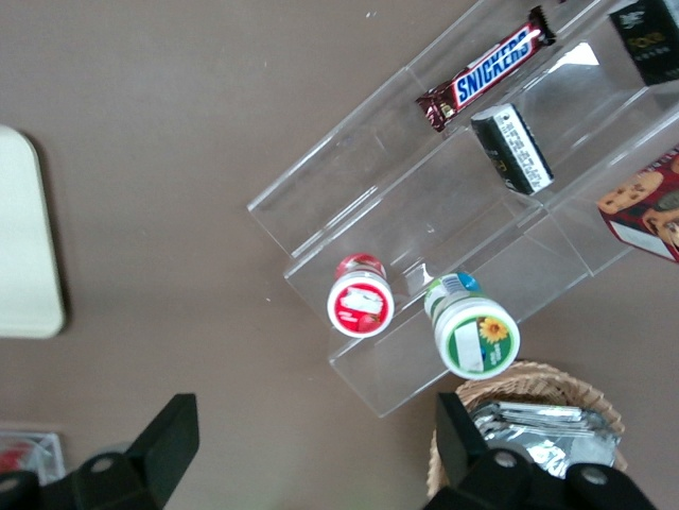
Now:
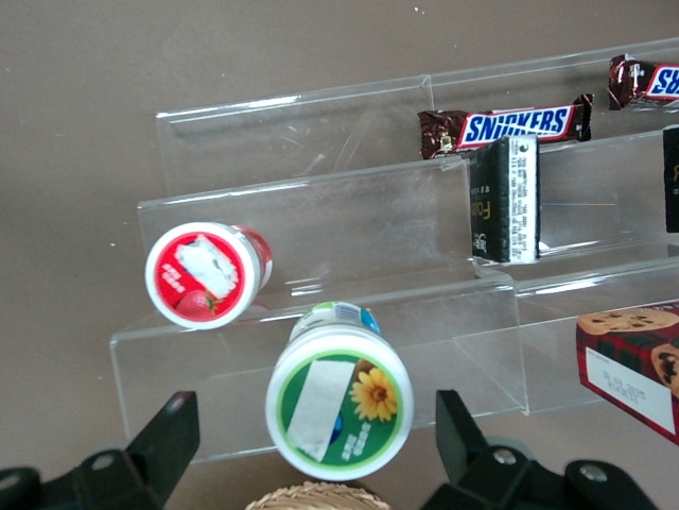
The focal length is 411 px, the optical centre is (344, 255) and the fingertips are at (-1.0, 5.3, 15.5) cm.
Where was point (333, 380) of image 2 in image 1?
[469, 334]
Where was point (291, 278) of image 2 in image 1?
[400, 269]
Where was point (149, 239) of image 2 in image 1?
[302, 292]
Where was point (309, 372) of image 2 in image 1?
[455, 336]
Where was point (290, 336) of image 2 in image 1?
[425, 311]
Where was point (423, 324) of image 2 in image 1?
[498, 260]
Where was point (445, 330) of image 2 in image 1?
[514, 256]
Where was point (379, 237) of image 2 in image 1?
[439, 211]
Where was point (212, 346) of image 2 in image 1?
[384, 336]
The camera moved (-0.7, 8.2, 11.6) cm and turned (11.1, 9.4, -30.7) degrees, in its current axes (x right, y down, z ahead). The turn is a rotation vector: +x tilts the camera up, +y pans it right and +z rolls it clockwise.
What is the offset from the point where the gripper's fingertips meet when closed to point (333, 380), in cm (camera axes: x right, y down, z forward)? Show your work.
Same point in image 1: (469, 334)
Lens distortion: small
With the camera's turn undone = (469, 334) rotated by (-11.1, -9.4, 30.7) degrees = (326, 453)
Parallax in y = 453 − 380 = 73 px
Pixels from centre = 453 − 255 = 198 px
Depth = (focal length × move down − pixels from centre × move ahead) ÷ parallax = (411 × 8.2 − 198 × 11.6) ÷ 73 = (3370.2 − 2296.8) ÷ 73 = 1073.4 ÷ 73 = 14.7 cm
Right of the camera = (x − centre x) × depth ÷ focal length = (333 − 344) × 14.7 ÷ 411 = -0.4 cm
Down from the camera = (y − centre y) × depth ÷ focal length = (380 − 255) × 14.7 ÷ 411 = 4.5 cm
Offset = (right, down, depth) − fingertips = (-0.4, 4.5, 14.7) − (-1.0, 5.3, 15.5) = (0.6, -0.8, -0.8) cm
If I closed now, would that point be between the fingertips? yes
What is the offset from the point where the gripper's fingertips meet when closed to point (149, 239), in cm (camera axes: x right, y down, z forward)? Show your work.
Same point in image 1: (302, 292)
Lens distortion: small
With the camera's turn undone = (302, 292) rotated by (-11.1, -9.4, 30.7) degrees = (197, 326)
Parallax in y = 326 − 239 = 87 px
Pixels from centre = 326 − 255 = 71 px
Depth = (focal length × move down − pixels from centre × move ahead) ÷ parallax = (411 × 8.2 − 71 × 11.6) ÷ 87 = (3370.2 − 823.6) ÷ 87 = 2546.6 ÷ 87 = 29.3 cm
Right of the camera ≈ -14.1 cm
Down from the camera ≈ -1.2 cm
Offset = (right, down, depth) − fingertips = (-14.1, -1.2, 29.3) − (-1.0, 5.3, 15.5) = (-13.1, -6.5, 13.8) cm
If I closed now, would that point be between the fingertips? no
